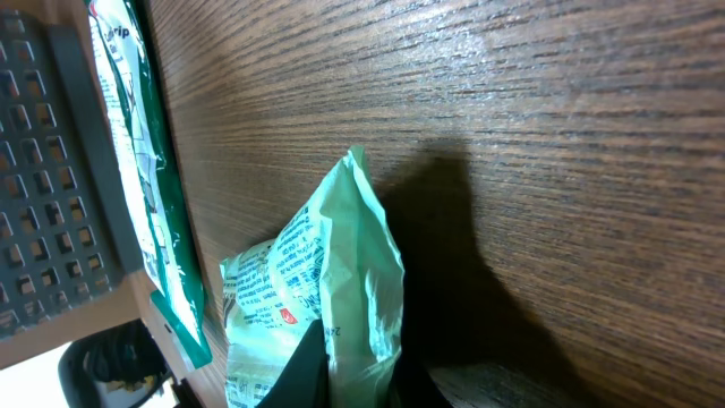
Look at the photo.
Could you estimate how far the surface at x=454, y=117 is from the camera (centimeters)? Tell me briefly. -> It's 7.1 cm away.
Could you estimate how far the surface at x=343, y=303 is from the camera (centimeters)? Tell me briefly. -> It's 7.0 cm away.
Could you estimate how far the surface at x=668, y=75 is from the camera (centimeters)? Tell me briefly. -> It's 4.6 cm away.
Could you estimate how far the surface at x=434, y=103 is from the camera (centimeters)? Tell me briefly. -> It's 7.4 cm away.
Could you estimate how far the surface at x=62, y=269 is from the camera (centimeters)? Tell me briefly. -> It's 43.0 cm away.
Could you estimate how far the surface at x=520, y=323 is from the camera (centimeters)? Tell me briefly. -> It's 7.2 cm away.
